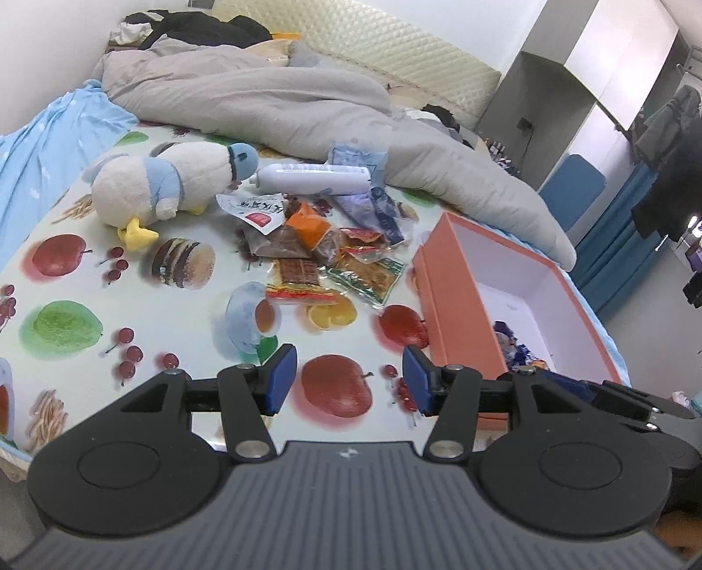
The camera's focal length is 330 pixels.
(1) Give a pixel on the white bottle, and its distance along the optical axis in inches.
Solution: (314, 179), 23 in
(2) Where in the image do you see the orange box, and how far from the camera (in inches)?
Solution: (452, 307), 17 in
